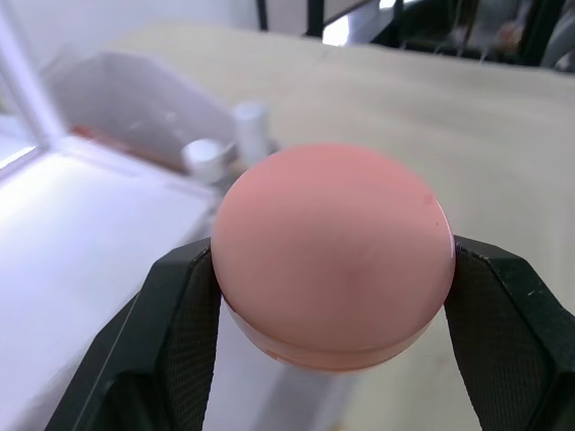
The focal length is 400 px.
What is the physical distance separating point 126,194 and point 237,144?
0.317ft

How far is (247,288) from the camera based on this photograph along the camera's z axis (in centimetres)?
7.6

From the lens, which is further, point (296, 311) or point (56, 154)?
point (56, 154)

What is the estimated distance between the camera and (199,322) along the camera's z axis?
3.01 inches

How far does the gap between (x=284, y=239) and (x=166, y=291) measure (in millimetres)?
25

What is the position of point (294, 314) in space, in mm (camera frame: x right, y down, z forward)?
(1, 18, 73)

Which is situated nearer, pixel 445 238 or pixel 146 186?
pixel 445 238

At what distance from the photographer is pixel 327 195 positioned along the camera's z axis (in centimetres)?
8.6

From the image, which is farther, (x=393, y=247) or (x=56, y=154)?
(x=56, y=154)

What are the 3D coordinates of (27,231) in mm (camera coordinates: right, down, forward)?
(-131, 8, 202)

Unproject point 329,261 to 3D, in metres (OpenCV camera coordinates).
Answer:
(0.008, 0.009, 0.078)

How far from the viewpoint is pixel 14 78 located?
0.219m

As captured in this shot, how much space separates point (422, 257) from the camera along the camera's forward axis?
79 millimetres

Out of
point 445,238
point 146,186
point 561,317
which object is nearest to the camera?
point 561,317

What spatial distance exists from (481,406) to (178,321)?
5.8 cm

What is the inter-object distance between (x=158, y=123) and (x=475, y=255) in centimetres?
32.2

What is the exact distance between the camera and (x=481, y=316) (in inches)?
2.94

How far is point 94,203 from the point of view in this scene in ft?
0.710

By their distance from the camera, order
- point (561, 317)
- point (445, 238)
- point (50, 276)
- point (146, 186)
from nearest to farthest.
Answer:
point (561, 317) → point (445, 238) → point (50, 276) → point (146, 186)

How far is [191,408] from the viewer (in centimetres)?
7.0

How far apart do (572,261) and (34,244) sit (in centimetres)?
37.4

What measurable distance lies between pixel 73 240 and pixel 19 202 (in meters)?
0.052

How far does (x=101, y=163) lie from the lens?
0.783 ft
